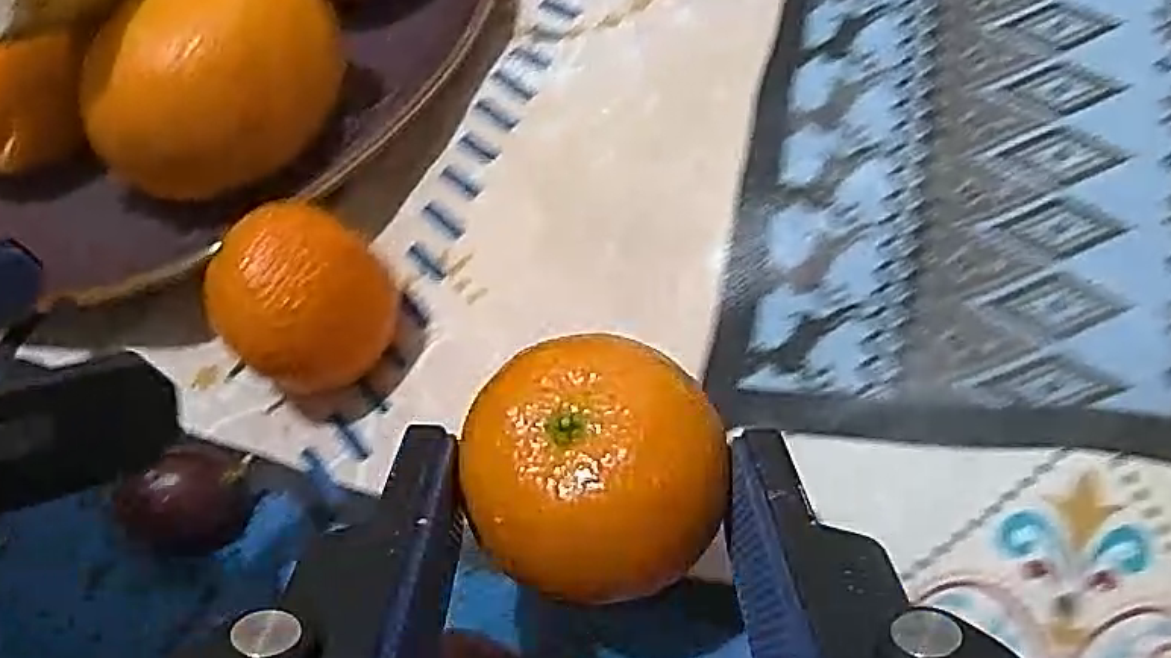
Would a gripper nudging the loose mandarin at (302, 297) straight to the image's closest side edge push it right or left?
left

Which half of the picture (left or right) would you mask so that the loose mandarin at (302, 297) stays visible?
right

